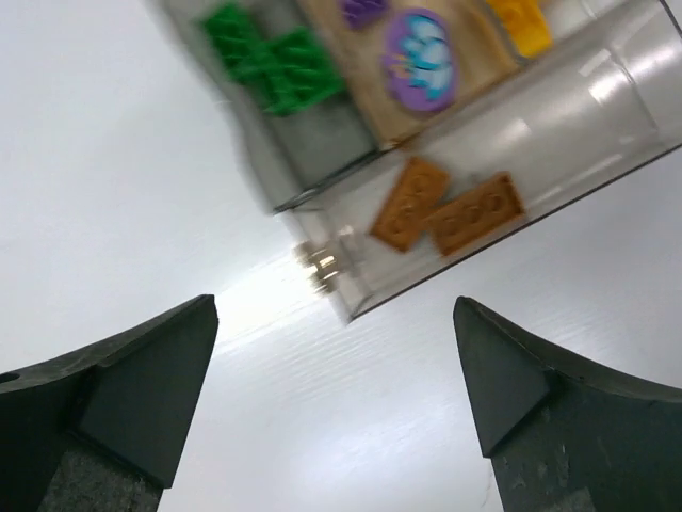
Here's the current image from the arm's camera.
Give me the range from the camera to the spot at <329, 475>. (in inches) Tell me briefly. Along the camera's viewing axis, the spot at <329, 475> is 13.2 in out.
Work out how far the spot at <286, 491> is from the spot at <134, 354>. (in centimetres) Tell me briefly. The spot at <286, 491> and the spot at <134, 354> are 30.4 cm apart.
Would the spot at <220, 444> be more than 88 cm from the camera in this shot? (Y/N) N
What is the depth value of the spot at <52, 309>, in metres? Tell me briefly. The estimated depth of the spot at <52, 309> from the camera is 0.377 m.
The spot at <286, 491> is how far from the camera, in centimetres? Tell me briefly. Seen from the camera, the spot at <286, 491> lies at a depth of 34.4 cm.
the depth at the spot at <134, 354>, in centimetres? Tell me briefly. From where the picture was taken, the spot at <134, 354> is about 9.5 cm away.
